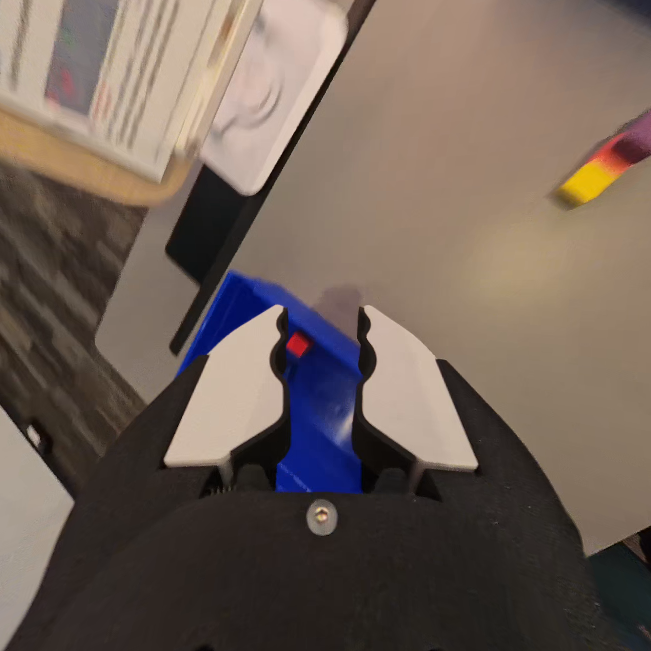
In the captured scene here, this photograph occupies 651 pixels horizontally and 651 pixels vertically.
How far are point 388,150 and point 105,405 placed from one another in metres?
2.209

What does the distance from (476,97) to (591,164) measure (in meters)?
0.129

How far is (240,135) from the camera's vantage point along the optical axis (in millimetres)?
373

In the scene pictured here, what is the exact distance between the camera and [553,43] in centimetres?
25.5

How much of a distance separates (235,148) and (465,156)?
29.5 cm

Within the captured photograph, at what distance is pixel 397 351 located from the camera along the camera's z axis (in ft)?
0.319

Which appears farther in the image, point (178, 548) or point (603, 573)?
point (603, 573)

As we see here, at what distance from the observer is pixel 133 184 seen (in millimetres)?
249

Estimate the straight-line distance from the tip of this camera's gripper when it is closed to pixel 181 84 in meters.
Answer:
0.235

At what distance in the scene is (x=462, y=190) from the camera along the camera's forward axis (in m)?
0.297

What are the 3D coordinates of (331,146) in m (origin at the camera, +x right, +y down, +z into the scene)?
(0.008, -0.221, 0.338)

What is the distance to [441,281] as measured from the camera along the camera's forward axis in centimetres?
31.7

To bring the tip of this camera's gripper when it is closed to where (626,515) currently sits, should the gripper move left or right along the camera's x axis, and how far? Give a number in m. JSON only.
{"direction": "right", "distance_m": 0.319}

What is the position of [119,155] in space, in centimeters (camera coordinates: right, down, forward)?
(-17.4, -14.3, 23.0)

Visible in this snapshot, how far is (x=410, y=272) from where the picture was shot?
327 mm

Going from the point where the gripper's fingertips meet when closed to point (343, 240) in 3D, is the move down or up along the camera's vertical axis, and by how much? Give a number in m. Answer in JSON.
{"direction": "up", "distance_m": 0.101}

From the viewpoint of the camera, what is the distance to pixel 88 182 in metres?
0.232

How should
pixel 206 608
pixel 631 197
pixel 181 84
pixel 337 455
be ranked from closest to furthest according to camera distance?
pixel 206 608 < pixel 181 84 < pixel 631 197 < pixel 337 455

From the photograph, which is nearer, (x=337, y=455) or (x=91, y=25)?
(x=91, y=25)

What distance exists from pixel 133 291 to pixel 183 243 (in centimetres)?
14.7

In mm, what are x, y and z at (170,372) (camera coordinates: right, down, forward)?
(-279, 84, 490)

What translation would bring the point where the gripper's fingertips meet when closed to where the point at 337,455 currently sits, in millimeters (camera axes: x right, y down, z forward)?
(19, 196, 251)

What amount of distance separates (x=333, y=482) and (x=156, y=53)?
49.0 centimetres

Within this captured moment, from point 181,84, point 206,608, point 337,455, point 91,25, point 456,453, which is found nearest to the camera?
point 206,608

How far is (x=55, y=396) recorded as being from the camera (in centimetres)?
197.0

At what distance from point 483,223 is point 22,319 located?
9.510ft
